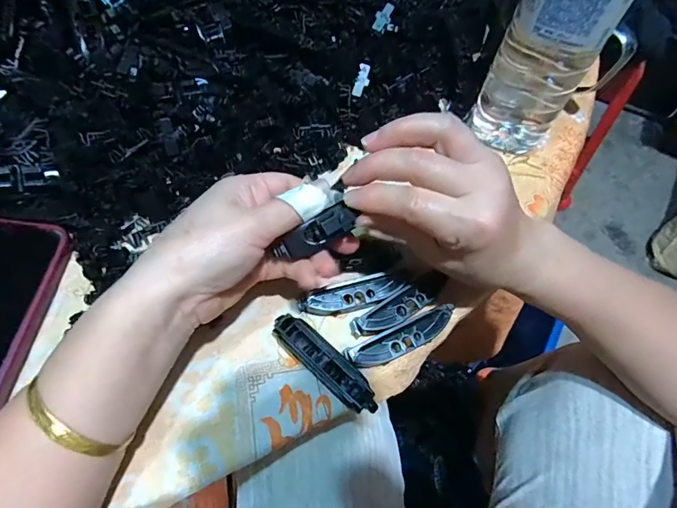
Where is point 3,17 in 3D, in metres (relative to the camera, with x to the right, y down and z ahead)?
(-0.227, -0.160, 0.299)

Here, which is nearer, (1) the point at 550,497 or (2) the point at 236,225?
(2) the point at 236,225

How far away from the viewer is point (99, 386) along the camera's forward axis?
20.6cm

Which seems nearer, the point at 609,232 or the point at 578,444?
the point at 578,444

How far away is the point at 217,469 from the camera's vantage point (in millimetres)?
260

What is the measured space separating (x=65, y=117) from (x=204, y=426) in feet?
0.752

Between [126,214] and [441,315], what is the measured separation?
0.761 feet

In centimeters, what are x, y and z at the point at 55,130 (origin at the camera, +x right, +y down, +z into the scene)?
(-19.5, -8.6, 30.5)

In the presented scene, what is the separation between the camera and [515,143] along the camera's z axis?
378mm

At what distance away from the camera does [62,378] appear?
204 millimetres

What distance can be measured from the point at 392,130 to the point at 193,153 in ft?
0.567

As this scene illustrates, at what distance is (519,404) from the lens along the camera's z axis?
392mm

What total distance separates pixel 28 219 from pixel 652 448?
0.469m

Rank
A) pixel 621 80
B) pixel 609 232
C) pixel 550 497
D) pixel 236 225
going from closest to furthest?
1. pixel 236 225
2. pixel 550 497
3. pixel 621 80
4. pixel 609 232

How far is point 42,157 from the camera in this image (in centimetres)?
31.7

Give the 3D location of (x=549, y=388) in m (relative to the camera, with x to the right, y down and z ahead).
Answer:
(0.173, 0.111, 0.362)

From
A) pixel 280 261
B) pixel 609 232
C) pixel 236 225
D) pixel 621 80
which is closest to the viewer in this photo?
pixel 236 225

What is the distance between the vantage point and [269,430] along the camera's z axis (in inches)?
10.58

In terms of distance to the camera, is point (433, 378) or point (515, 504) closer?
point (515, 504)

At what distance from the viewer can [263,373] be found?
28.3cm

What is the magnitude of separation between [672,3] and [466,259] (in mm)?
871

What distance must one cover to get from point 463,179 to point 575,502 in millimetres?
276

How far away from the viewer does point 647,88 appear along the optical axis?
1380 mm
